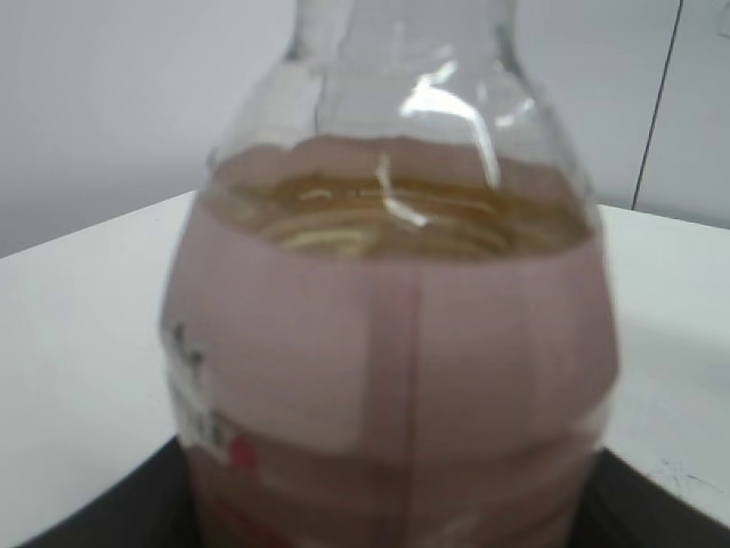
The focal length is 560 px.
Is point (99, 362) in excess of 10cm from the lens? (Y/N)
Y

